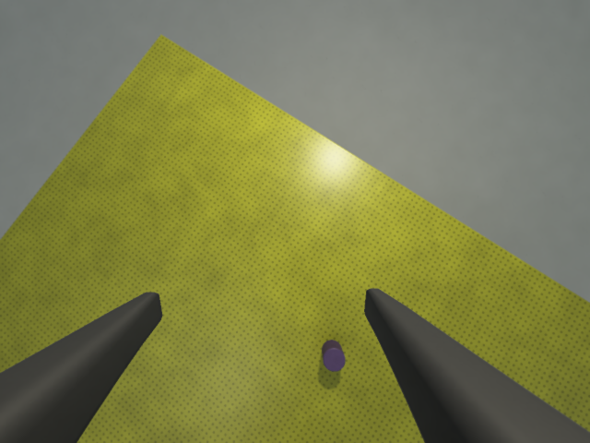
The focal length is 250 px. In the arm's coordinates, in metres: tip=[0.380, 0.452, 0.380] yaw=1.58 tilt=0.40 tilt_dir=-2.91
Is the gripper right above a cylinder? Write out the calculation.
Cylinder: pixel (333, 355)
Spot straight below the gripper: (296, 263)
Error right in the image ≈ 0.058 m
Error up in the image ≈ -0.141 m
Image right, in the arm's axes = (cos(yaw), sin(yaw)) = (cos(1.58), sin(1.58)) = (-0.009, 1.000)
Image up, in the arm's axes = (-sin(yaw), cos(yaw)) = (-1.000, -0.009)
Move = error right × image right + error up × image up = 0.058 × (-0.009, 1.000) + (-0.141) × (-1.000, -0.009) = (0.140, 0.059) m
New position = tip + move = (0.380, 0.452) + (0.140, 0.059) = (0.520, 0.511) m
Distance to move = √(0.140² + 0.059²) = 0.152 m
Lined up (within 0.02 m)? 0.152 ≥ 0.02, so no
